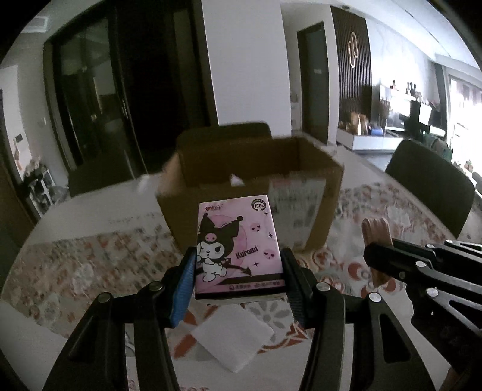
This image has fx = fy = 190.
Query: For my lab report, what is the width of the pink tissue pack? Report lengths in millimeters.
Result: 50 mm
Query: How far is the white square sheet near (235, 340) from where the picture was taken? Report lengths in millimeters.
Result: 189 mm
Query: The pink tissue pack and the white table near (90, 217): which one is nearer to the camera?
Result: the pink tissue pack
